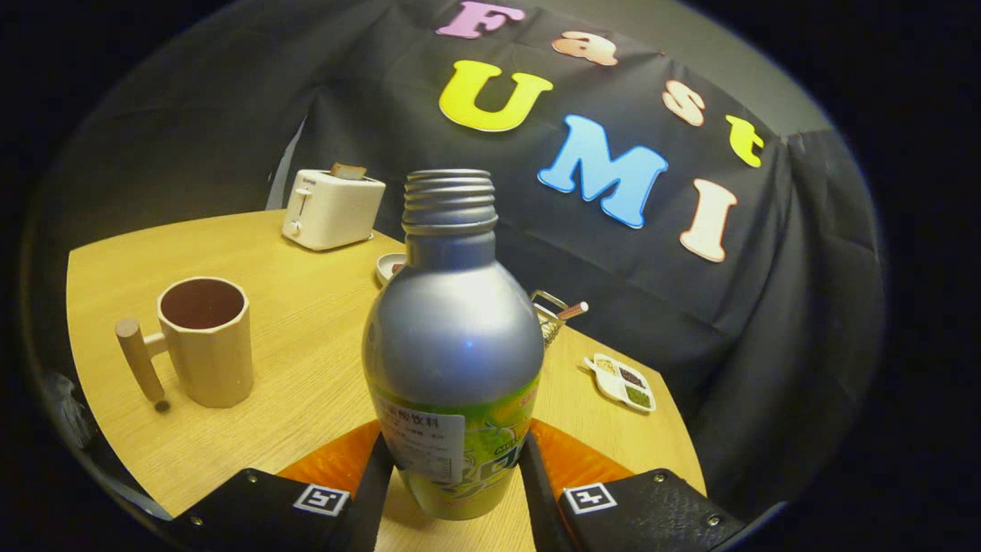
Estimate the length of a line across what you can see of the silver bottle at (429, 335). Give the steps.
Actual span ≈ 5.7 cm
Edges: (368, 318), (543, 367)
Span in pixels = √((543 − 368)² + (367 − 318)²) = 182 px
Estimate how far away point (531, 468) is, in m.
0.101
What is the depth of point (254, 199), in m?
0.884
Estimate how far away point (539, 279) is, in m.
0.786
